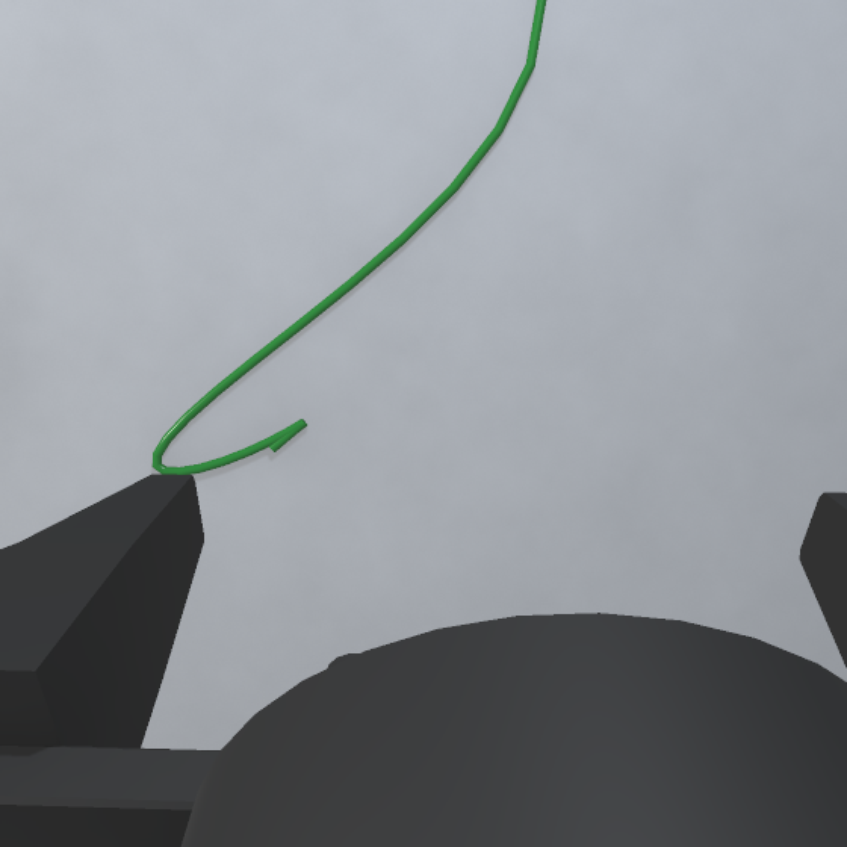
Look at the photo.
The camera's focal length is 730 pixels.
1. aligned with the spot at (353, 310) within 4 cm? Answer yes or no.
No.
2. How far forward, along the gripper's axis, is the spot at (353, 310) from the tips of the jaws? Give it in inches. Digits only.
9
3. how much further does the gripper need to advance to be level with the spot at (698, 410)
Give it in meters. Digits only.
0.23
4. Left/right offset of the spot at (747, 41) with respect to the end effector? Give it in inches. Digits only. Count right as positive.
+5
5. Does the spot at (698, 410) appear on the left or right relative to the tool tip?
right
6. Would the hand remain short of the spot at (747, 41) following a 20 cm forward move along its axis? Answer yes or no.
Yes.
